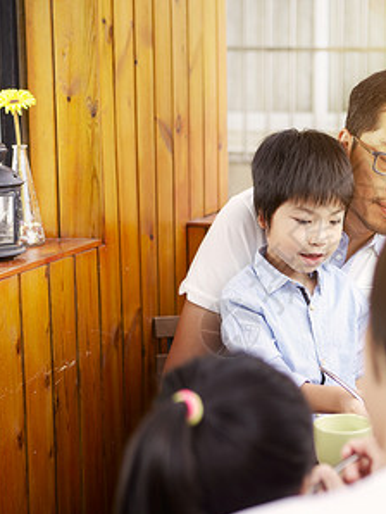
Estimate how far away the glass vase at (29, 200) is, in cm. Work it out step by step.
Endpoints: (21, 145), (35, 245)
True size ≈ 28.0 cm
Size in pixels = √((35 - 21)² + (245 - 145)²) = 101 px
Focal length ≈ 830 px
Distance = focal length × true size / size in pixels = 830 × 28.0 / 101 = 230.1 cm
